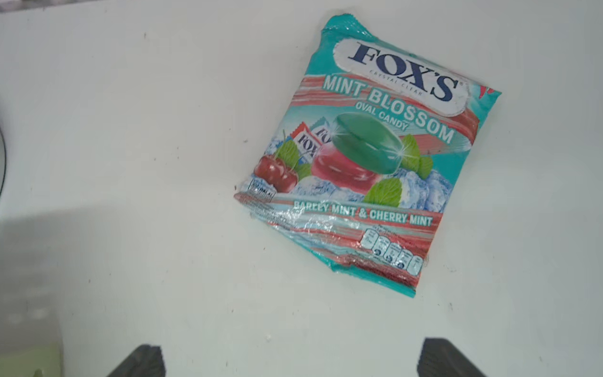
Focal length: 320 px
**Question:** Where along the depth axis is the spot at pixel <557, 82>, counting from the camera?
**Answer:** 0.276 m

**Question:** Where along the depth axis is the spot at pixel <395, 119>, counting from the camera?
**Answer:** 0.237 m

**Question:** Where along the depth axis is the spot at pixel <107, 89>, counting from the camera?
**Answer:** 0.261 m

